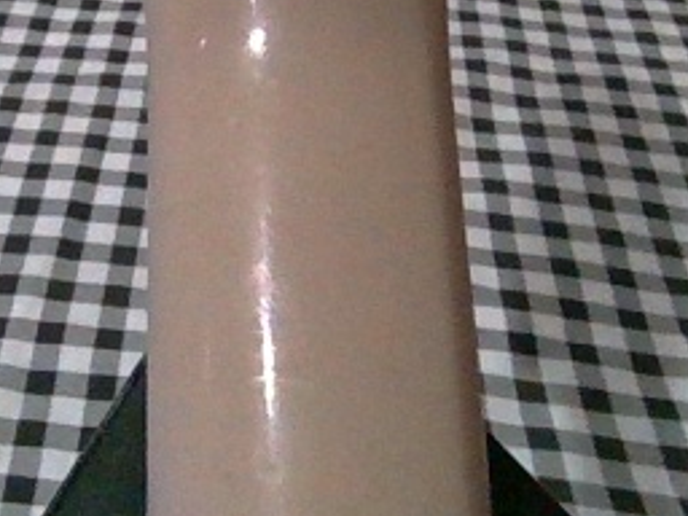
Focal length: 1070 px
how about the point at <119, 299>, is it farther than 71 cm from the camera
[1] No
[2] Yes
1
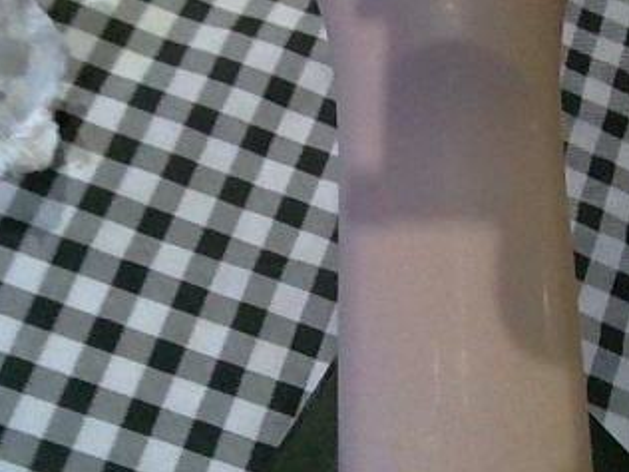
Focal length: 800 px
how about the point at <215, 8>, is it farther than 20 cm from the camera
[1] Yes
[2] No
1
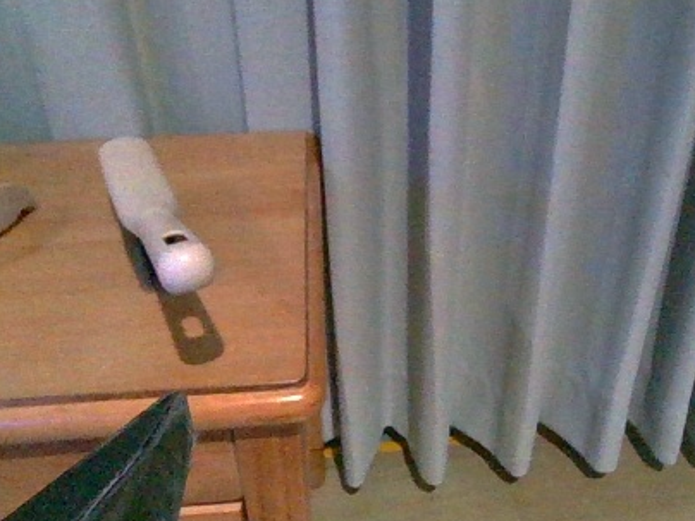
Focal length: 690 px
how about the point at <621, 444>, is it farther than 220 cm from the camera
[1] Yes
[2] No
2
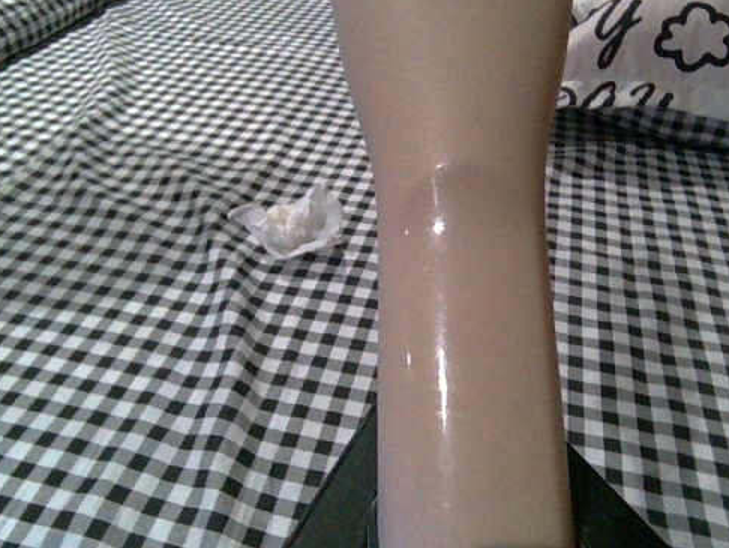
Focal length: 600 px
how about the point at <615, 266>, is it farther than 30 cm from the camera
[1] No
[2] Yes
2
